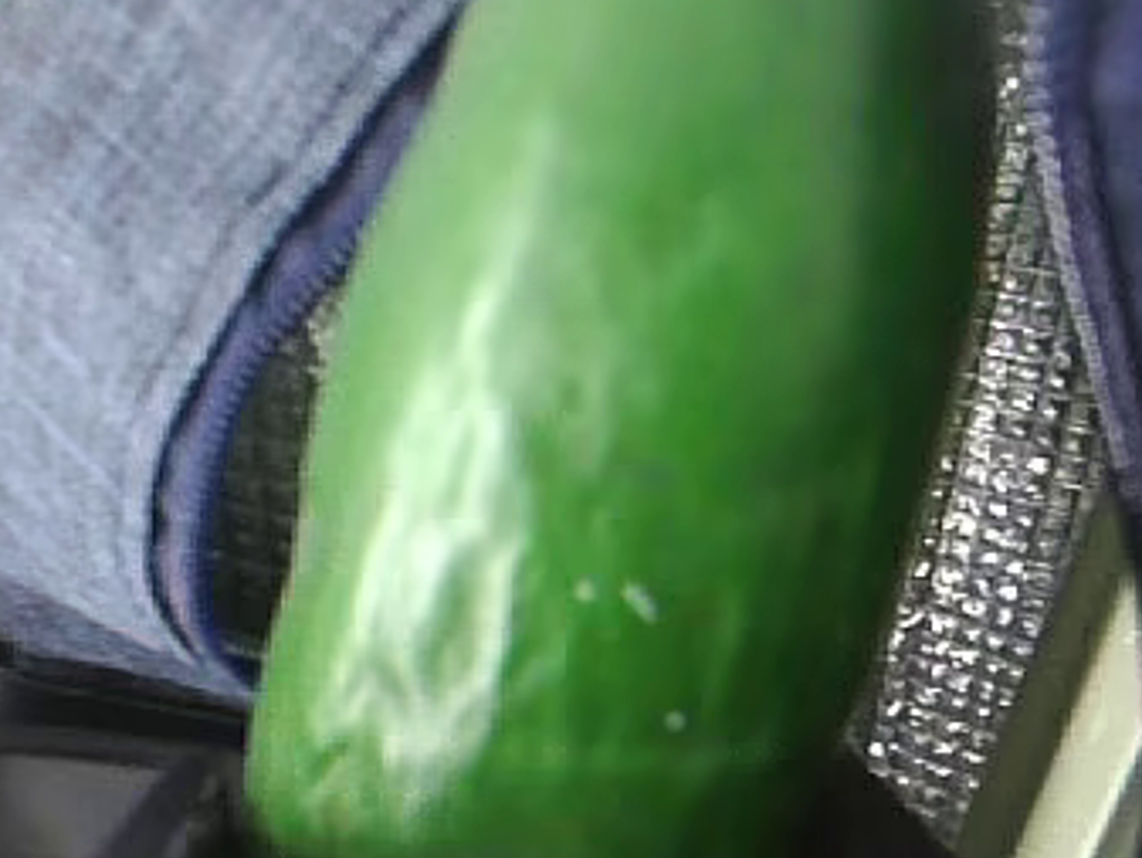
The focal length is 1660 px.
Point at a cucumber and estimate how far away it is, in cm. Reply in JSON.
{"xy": [615, 439], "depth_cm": 8.7}
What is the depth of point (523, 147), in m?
0.09
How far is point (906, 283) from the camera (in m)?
0.09
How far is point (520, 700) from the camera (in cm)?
9.1
